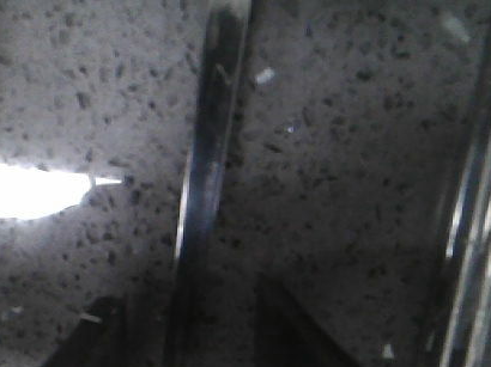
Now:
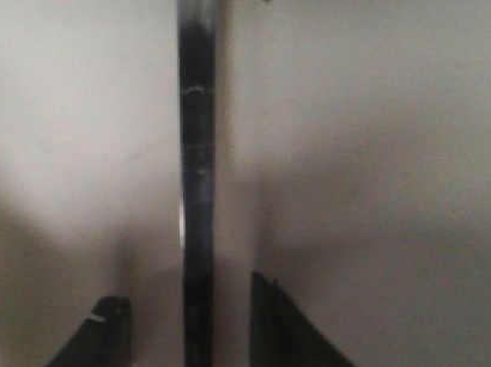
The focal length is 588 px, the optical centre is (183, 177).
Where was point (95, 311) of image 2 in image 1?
on the gripper
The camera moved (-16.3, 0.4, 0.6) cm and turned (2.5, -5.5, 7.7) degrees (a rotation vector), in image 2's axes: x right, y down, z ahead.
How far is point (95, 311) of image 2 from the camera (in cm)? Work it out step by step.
Match in image 1: it moves with the camera, so can't triangulate
Estimated depth ~ 10.5 cm
